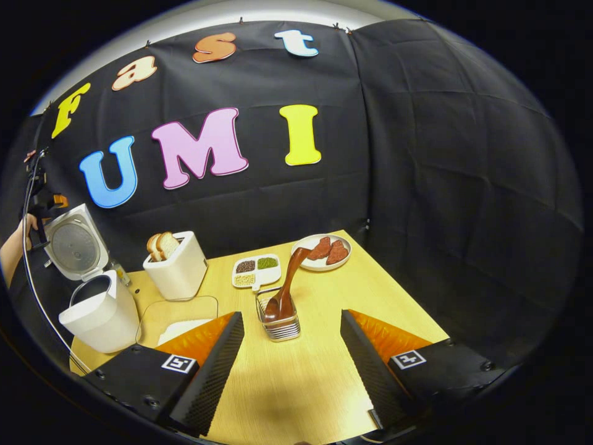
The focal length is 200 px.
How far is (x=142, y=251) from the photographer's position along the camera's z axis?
68.7 cm

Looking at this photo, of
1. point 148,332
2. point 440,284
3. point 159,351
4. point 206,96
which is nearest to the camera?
point 159,351

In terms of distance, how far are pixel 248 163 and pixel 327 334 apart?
70.0 centimetres

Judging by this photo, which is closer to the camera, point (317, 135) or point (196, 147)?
point (196, 147)

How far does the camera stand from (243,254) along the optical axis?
0.71 m

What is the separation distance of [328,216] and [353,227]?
0.17m

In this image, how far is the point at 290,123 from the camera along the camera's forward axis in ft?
2.36

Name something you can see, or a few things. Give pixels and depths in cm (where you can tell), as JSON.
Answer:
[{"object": "white rice cooker", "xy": [100, 312]}, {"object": "wooden spoon", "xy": [287, 285], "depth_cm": 38.3}, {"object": "pale wooden table", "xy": [319, 383]}, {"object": "clear chopstick holder", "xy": [278, 322]}]

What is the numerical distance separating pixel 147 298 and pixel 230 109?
851mm

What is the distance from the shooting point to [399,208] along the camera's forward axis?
32.46 inches

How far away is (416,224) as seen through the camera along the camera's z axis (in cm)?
75.2

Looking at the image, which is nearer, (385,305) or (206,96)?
(385,305)

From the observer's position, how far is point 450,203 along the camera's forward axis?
574mm

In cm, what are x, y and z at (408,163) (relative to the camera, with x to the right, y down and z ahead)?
(47.6, -28.5, 70.9)

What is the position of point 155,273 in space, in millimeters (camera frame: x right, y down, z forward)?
(-392, 160, 434)

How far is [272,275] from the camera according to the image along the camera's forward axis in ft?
1.87

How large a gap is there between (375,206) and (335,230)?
0.828 feet

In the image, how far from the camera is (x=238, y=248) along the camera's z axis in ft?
2.77
